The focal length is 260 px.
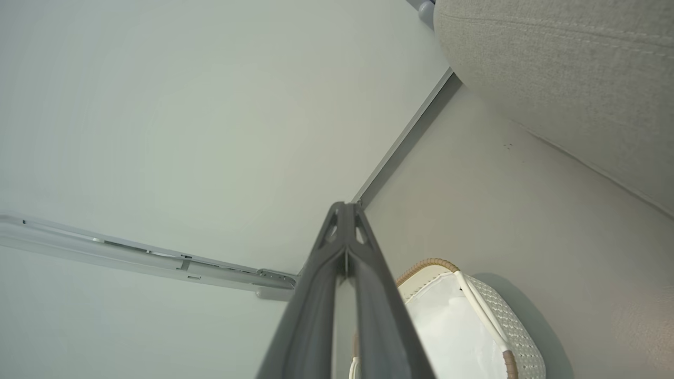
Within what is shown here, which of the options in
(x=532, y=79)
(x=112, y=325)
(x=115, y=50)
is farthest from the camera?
(x=112, y=325)

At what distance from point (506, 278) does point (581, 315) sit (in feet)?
0.38

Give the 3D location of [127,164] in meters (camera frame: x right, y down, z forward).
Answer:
(-0.552, -0.060, 0.665)

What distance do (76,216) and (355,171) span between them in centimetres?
83.1

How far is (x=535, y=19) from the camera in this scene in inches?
7.99

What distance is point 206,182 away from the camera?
0.74 meters

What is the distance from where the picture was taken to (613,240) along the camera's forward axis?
34.8 centimetres

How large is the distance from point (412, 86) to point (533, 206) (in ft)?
1.32

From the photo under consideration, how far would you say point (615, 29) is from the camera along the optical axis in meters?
0.15

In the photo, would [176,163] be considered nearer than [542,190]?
No

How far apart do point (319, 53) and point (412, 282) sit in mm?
535

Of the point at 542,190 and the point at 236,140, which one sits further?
the point at 236,140

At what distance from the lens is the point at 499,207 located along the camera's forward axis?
0.51 m

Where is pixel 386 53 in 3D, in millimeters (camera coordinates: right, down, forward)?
(119, -324, 622)

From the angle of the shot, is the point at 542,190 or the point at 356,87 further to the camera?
the point at 356,87

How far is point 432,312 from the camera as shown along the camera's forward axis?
0.49m

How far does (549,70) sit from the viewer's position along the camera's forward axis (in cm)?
20.7

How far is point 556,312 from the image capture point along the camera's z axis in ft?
1.24

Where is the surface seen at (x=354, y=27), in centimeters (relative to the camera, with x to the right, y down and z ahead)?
(4.0, -36.3, 58.2)

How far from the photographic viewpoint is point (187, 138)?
661 millimetres

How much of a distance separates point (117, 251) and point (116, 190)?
18.1cm

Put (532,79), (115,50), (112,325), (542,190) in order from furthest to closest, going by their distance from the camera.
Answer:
1. (112,325)
2. (115,50)
3. (542,190)
4. (532,79)

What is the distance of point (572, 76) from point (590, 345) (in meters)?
0.37
